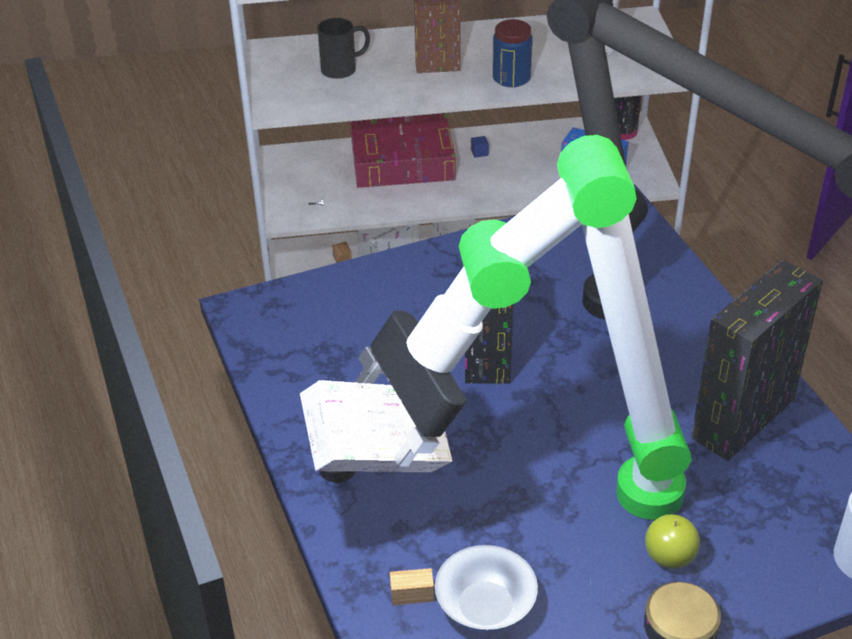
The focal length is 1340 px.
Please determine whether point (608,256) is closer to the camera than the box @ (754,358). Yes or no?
yes

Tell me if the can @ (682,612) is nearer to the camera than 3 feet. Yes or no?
no

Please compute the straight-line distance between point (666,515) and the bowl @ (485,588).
0.8 feet

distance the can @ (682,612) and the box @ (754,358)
1.1 feet

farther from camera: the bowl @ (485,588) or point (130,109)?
point (130,109)

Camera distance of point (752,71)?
11.9 feet

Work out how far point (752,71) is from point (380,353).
7.9 feet

